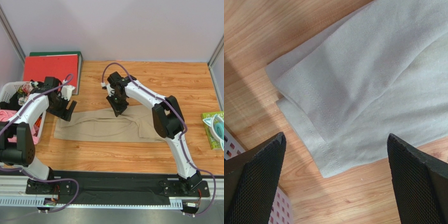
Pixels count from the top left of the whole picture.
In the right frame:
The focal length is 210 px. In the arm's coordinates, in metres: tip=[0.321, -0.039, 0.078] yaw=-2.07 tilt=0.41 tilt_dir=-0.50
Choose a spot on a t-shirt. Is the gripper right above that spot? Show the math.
T-shirt: pixel (398, 76)
Where the gripper would land: (336, 100)
Error right in the image ≈ 0.060 m
Error up in the image ≈ 0.025 m
Image right, in the arm's axes = (cos(yaw), sin(yaw)) = (cos(-2.07), sin(-2.07)) = (-0.479, -0.878)
Image up, in the arm's axes = (-sin(yaw), cos(yaw)) = (0.878, -0.479)
Move = error right × image right + error up × image up = 0.060 × (-0.479, -0.878) + 0.025 × (0.878, -0.479) = (-0.007, -0.065) m
Target = tip + move = (0.321, -0.039) + (-0.007, -0.065) = (0.314, -0.104) m
Distance to move = √((-0.007)² + (-0.065)²) = 0.065 m
Lined up (within 0.02 m)? 0.065 ≥ 0.02, so no
